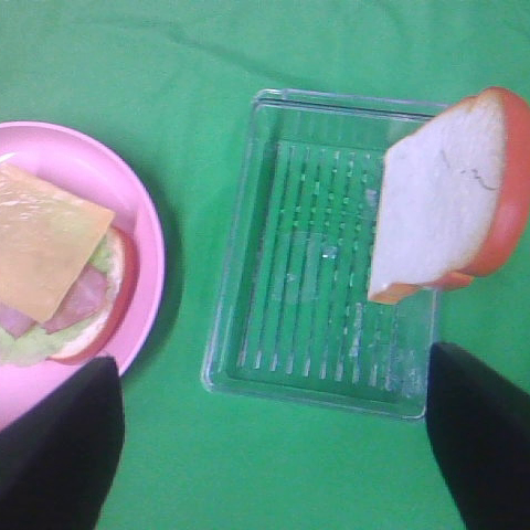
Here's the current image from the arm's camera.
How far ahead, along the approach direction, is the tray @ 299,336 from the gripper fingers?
0.228 m from the fingertips.
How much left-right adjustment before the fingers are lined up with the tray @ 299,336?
Around 0.028 m to the right.
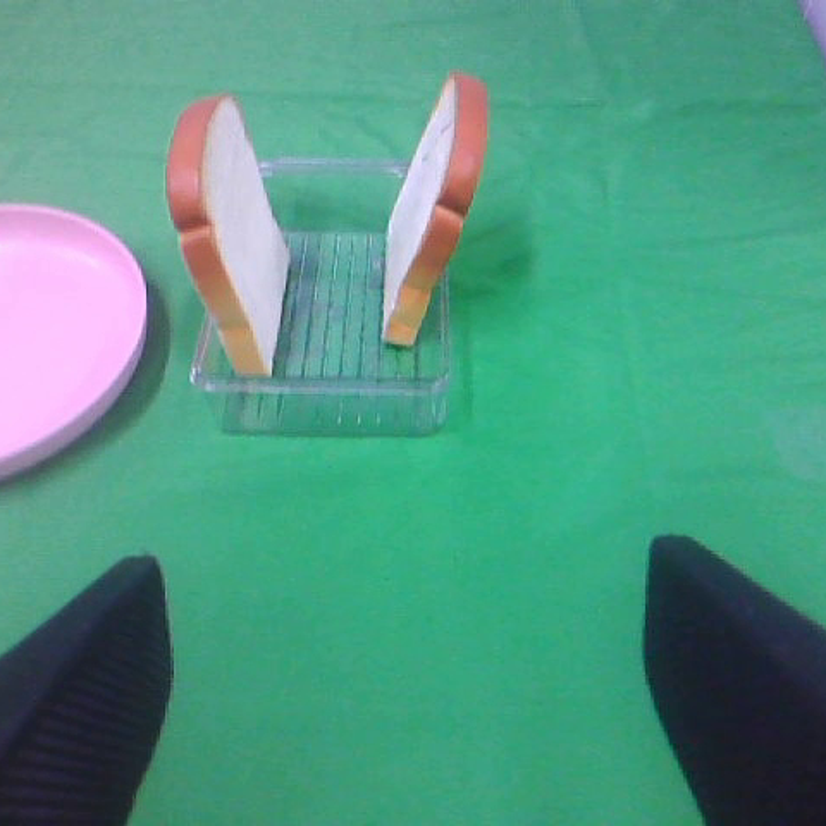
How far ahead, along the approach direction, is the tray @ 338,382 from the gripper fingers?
0.306 m from the fingertips.
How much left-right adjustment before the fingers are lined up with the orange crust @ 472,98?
Around 0.049 m to the right.
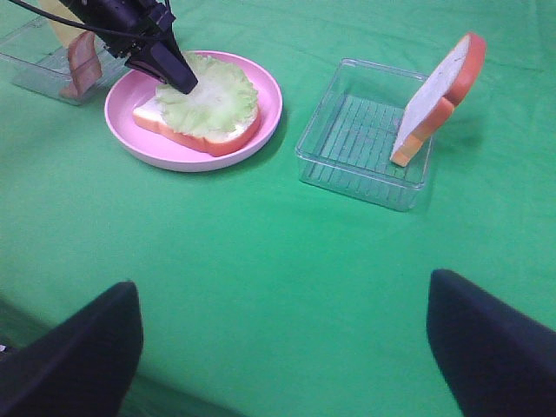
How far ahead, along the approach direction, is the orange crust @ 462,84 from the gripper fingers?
0.313 m from the fingertips.
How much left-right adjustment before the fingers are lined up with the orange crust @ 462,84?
Around 0.179 m to the right.
